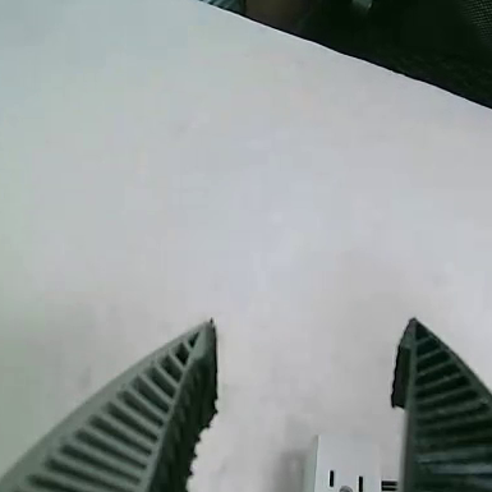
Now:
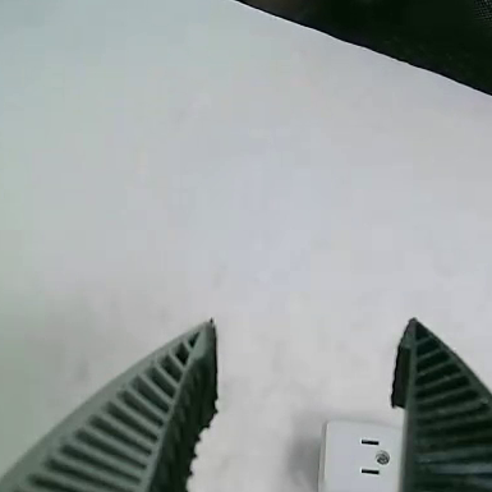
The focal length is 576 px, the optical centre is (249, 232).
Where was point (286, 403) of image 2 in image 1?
[283, 411]
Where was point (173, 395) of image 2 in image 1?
on the gripper
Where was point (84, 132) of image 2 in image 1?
[85, 144]
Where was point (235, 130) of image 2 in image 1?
[233, 142]
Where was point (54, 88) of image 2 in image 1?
[55, 101]
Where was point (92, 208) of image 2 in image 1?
[93, 220]
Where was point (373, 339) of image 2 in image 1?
[368, 347]
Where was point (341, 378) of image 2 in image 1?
[337, 387]
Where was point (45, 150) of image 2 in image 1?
[46, 162]
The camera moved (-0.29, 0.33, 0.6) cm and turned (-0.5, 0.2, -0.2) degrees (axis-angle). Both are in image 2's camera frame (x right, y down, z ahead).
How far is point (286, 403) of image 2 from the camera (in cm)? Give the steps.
Same point in image 1: (283, 411)
Lens distortion: small
Without the rotation = (283, 411) rotated by (0.5, -0.2, 0.2) degrees = (280, 406)
Parallax in x = 280 - 286 = -6 px, too small to triangulate
Depth by eye ~ 27.0 cm
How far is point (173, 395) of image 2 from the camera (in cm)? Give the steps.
Same point in image 1: it moves with the camera, so can't triangulate
Depth by eye ~ 10.5 cm
